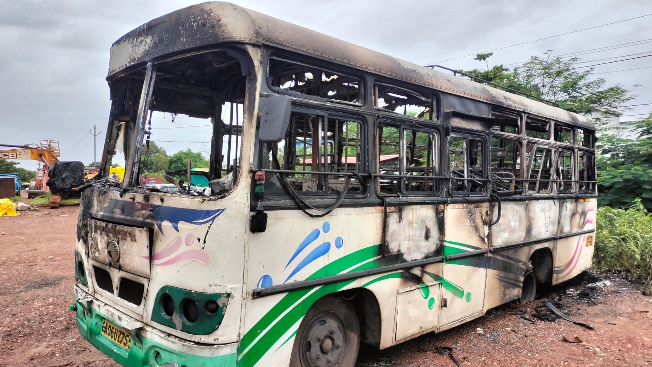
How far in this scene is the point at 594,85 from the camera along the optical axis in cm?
1385

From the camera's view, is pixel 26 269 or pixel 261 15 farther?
pixel 26 269

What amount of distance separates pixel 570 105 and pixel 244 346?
14.2 meters

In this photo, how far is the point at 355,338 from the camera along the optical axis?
3.75 metres

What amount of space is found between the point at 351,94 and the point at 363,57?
0.35 meters

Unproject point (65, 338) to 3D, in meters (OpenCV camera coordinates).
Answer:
(-2.89, 1.72, 4.65)

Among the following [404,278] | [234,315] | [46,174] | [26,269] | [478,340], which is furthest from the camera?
[46,174]

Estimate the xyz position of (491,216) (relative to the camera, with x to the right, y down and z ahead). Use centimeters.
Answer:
(201, 40, 510)

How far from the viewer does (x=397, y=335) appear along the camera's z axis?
154 inches

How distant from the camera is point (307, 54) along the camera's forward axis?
3.14 meters

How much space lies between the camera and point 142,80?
12.3 ft

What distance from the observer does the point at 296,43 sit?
10.1ft

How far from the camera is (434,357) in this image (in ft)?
14.3

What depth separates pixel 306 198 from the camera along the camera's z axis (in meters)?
3.19

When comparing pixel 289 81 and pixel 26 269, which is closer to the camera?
pixel 289 81

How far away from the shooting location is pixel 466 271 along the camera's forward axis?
4727mm

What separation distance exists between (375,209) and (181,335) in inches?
72.0

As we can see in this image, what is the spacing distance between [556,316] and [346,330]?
3.85m

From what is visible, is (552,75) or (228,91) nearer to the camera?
(228,91)

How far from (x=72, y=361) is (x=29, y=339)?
95 cm

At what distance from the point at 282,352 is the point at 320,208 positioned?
1.09m

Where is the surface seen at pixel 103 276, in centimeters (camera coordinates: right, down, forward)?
(-183, 77, 344)

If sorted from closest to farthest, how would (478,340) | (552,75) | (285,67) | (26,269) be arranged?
(285,67) < (478,340) < (26,269) < (552,75)
